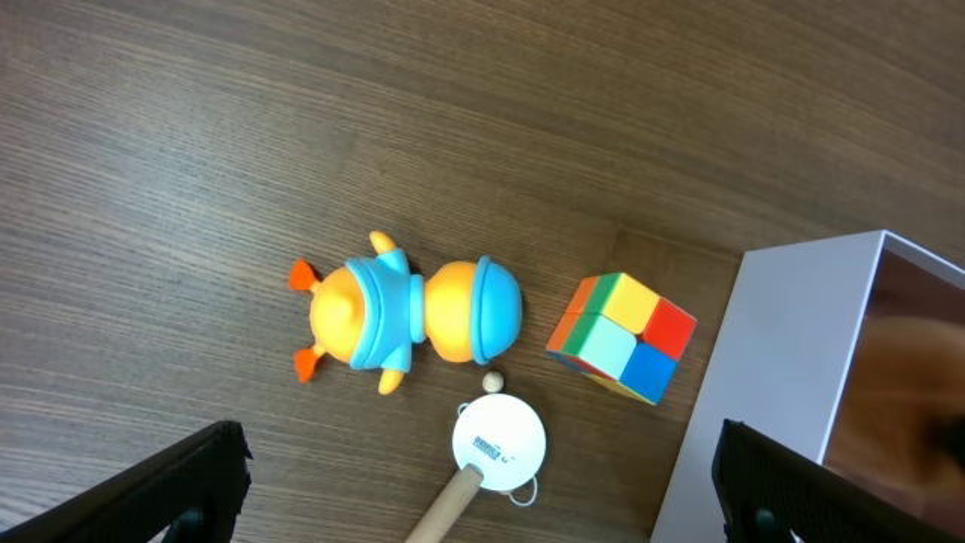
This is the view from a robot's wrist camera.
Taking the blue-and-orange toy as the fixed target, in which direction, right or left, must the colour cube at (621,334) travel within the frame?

left

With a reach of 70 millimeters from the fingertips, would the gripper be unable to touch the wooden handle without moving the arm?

yes

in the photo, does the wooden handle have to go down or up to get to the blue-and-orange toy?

up

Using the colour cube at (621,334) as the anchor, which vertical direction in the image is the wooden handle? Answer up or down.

down

